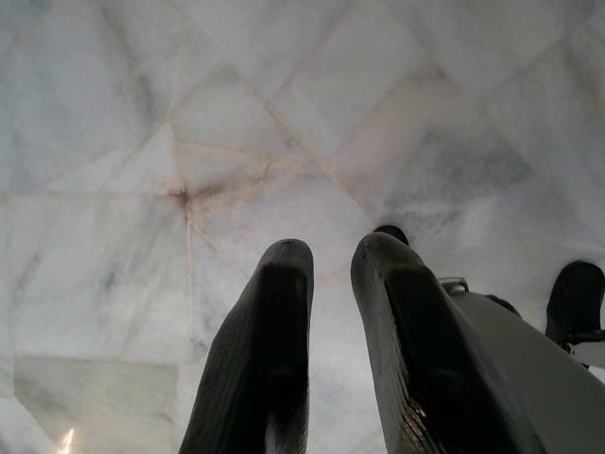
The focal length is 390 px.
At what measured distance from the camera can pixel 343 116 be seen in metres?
0.65

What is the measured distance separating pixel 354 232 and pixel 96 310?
1.663 ft

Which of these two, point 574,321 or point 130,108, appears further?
point 130,108

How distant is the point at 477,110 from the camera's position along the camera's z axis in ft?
2.03

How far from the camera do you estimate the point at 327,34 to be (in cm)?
64.1

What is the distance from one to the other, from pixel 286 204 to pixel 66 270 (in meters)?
0.45

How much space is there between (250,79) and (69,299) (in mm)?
537

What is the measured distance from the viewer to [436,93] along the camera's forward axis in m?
0.62

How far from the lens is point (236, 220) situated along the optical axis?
68.1 centimetres

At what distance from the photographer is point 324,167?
2.146ft

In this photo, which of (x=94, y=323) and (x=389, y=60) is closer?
(x=389, y=60)

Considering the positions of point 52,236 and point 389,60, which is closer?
point 389,60

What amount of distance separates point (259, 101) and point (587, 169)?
0.55 metres

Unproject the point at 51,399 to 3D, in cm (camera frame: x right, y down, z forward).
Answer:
(-49.5, 34.1, 75.2)

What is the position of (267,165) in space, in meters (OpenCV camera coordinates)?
(-0.064, -0.104, 0.668)

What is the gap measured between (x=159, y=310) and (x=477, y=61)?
700 millimetres

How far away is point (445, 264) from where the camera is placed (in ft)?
2.10

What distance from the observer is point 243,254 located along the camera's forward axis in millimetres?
684

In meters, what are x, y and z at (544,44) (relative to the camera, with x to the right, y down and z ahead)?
(0.382, -0.288, 0.604)

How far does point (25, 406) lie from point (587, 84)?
1169 millimetres

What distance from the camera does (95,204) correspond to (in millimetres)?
716
